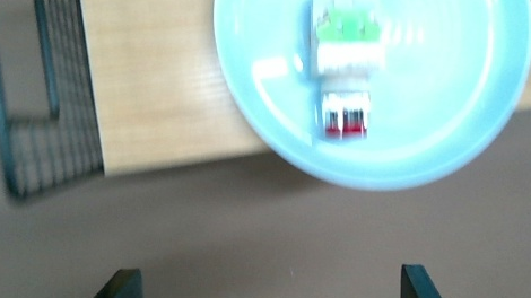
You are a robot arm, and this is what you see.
1. Is the gripper to the left of the plate near (264, 5) in the image? Yes or no?
no
2. Q: fingertip offset to the red button near (347, 122) in gripper frame?
3.4 cm right / 5.0 cm up / 7.3 cm forward
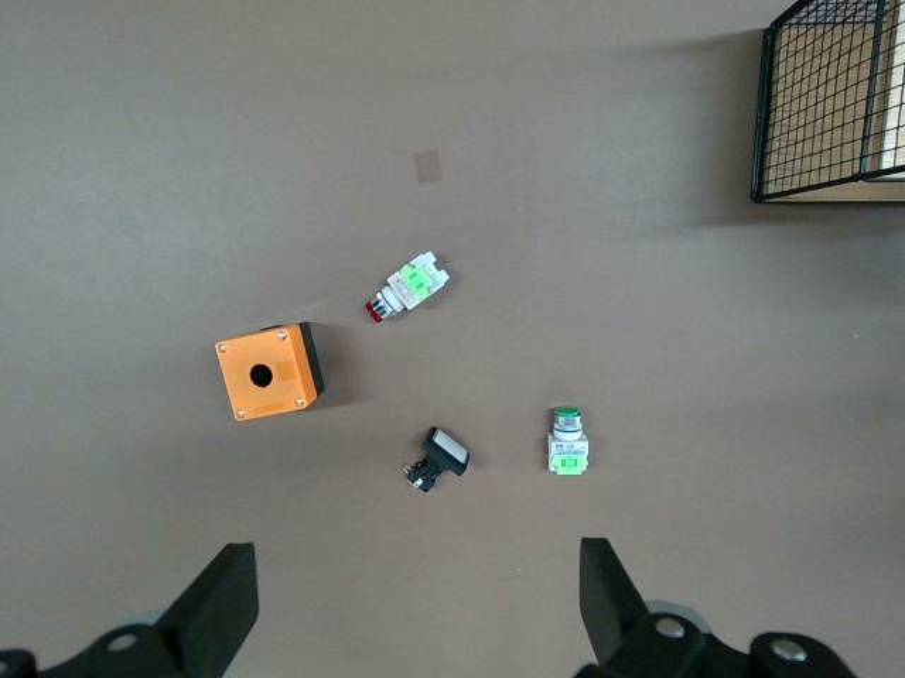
3. Is the gripper to the left of the red button near (407, 290) in the image? Yes or no?
no
